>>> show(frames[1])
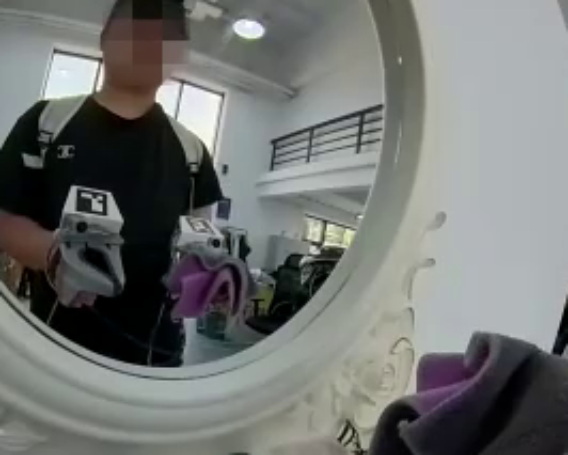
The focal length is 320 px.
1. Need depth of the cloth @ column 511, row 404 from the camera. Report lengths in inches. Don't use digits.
five inches
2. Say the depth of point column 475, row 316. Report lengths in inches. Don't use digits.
twenty inches
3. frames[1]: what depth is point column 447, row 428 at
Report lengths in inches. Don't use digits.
five inches
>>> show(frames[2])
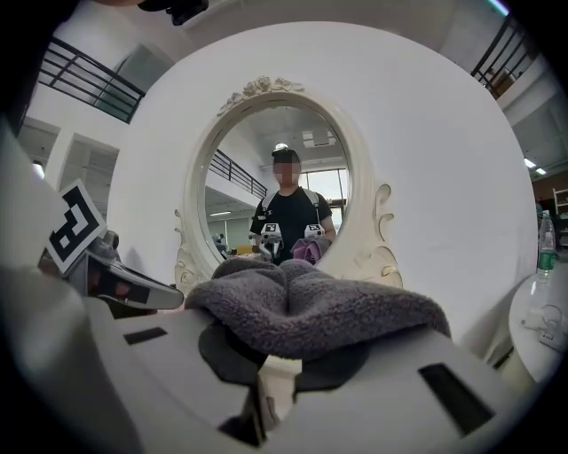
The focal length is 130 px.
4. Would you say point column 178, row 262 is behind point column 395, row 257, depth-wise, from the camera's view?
yes
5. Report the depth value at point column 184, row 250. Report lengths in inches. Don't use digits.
fourteen inches
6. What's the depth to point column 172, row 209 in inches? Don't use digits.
sixteen inches
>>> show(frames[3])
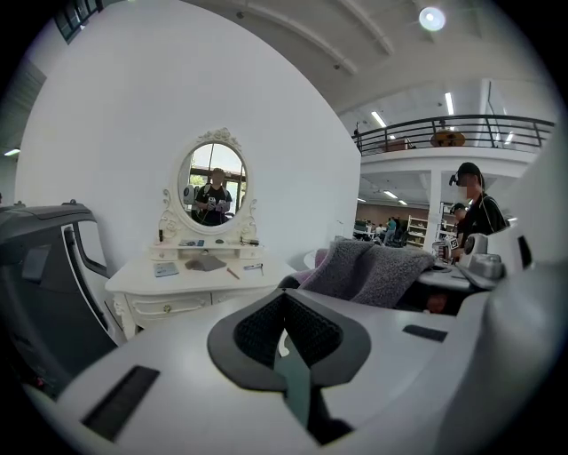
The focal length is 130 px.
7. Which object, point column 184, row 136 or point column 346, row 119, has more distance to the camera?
point column 346, row 119
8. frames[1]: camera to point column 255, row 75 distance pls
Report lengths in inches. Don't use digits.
two hundred ten inches
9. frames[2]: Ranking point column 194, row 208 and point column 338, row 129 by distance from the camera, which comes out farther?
point column 194, row 208
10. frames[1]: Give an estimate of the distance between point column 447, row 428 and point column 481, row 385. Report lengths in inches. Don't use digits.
one inch
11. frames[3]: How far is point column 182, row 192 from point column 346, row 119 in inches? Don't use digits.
two hundred thirteen inches
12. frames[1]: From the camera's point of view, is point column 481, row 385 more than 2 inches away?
yes
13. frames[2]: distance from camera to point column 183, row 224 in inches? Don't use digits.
fourteen inches
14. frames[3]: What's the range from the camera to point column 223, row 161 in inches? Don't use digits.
thirty-two inches
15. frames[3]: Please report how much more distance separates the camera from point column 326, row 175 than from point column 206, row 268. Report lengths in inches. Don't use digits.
twenty-six inches
